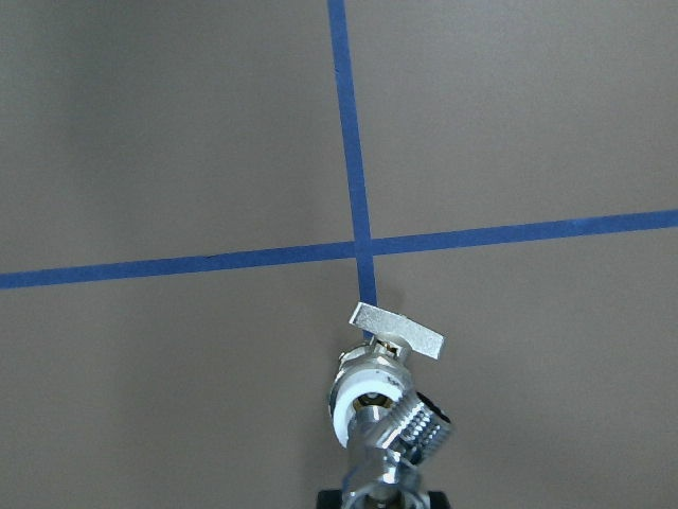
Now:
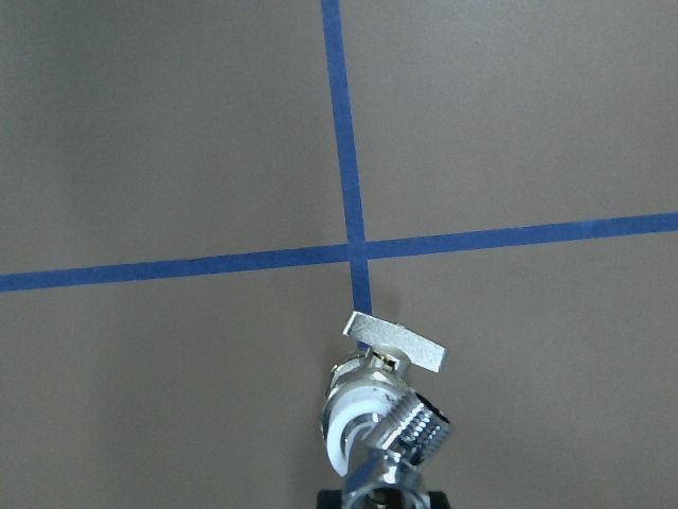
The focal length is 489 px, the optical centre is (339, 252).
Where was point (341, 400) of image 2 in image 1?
[347, 381]
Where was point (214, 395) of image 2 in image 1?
[230, 382]
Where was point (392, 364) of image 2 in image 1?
[394, 350]
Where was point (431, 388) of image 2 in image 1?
[431, 374]
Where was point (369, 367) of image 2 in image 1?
[373, 353]
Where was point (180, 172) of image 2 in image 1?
[199, 174]
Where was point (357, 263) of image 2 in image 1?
[363, 259]
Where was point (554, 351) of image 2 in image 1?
[549, 342]
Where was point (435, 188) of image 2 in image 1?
[437, 188]
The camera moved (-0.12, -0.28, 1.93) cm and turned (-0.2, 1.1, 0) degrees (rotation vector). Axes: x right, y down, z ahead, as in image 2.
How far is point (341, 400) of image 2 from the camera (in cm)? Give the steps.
In image 1: (347, 381)
Lens distortion: small
Without the rotation = (347, 381) rotated by (0.2, -1.1, 0) degrees = (338, 379)
Shift in y = 379 - 400 = -21 px
Pixels from centre = 379 - 252 = 127 px
Depth = (focal length * move down - pixels from centre * move ahead) / shift = (489 * (-0.28) - 127 * 1.93) / (-21) = (-136.92 - 245.11) / (-21) = -382.03 / (-21) = 18.2 cm
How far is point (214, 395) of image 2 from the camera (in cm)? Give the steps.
In image 1: (230, 382)
Lens distortion: small
Without the rotation = (230, 382) rotated by (0.2, -1.1, 0) degrees = (220, 381)
Shift in y = 381 - 395 = -14 px
Pixels from centre = 381 - 252 = 129 px
Depth = (focal length * move down - pixels from centre * move ahead) / shift = (489 * (-0.28) - 129 * 1.93) / (-14) = (-136.92 - 248.97) / (-14) = -385.89 / (-14) = 27.6 cm
